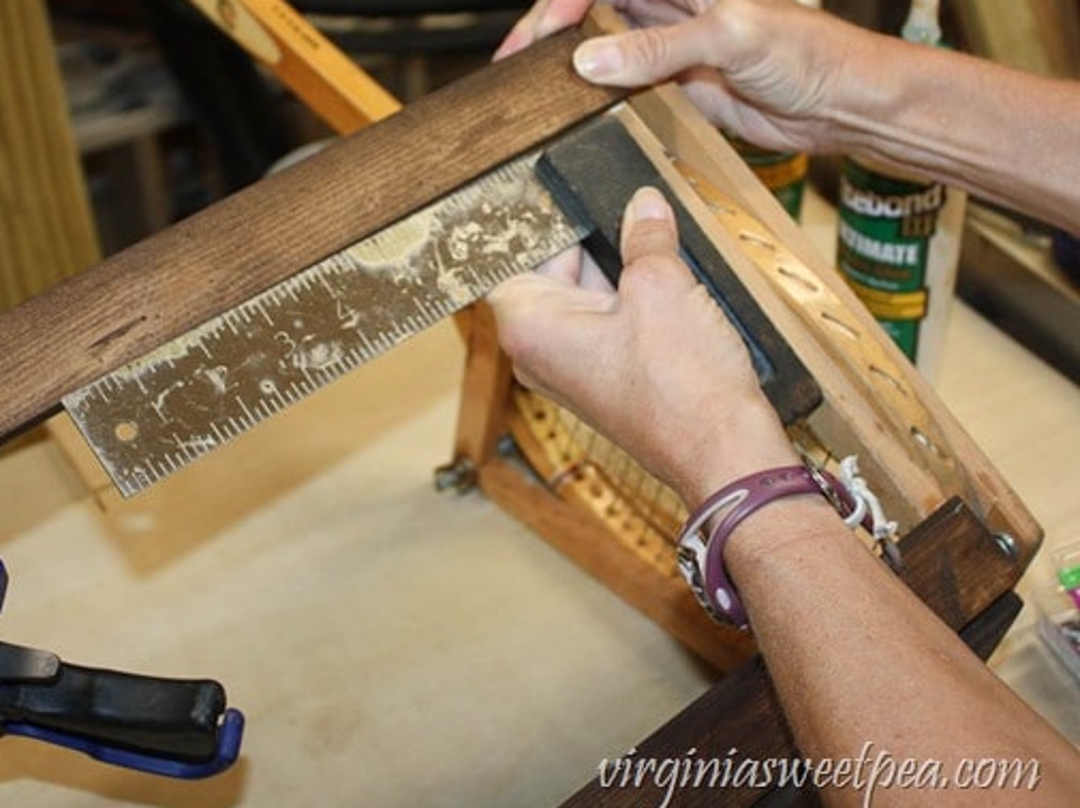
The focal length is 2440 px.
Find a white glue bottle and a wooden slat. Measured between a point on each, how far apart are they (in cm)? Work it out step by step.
White glue bottle: pixel (903, 234), depth: about 108.5 cm
Wooden slat: pixel (822, 368), depth: about 91.4 cm
Offset in the image plane: about 8.7 cm
Depth offset = 108.5 - 91.4 = 17.1 cm
Distance = sqrt(offset in the image plane^2 + depth offset^2) = sqrt(8.7^2 + 17.1^2) = 19.2 cm
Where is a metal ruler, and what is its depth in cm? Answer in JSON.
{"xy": [405, 306], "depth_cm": 92.1}
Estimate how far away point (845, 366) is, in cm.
92.6
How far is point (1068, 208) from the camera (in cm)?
100.6
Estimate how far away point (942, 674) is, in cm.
79.3
